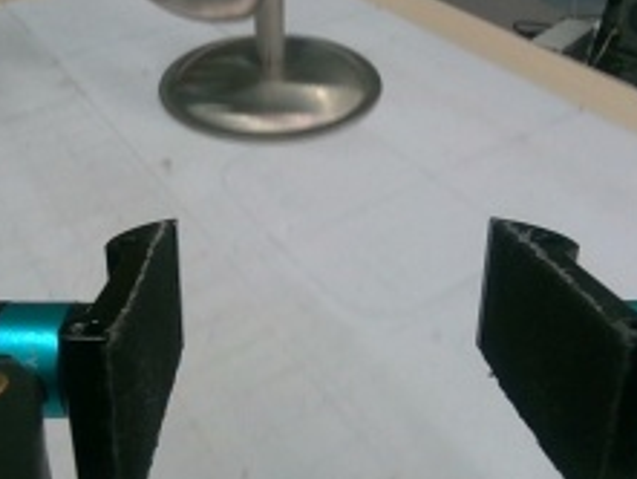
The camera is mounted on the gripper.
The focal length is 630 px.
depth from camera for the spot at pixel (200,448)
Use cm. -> 22.1 centimetres
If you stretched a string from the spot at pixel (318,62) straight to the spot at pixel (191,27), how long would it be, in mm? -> 131 millimetres
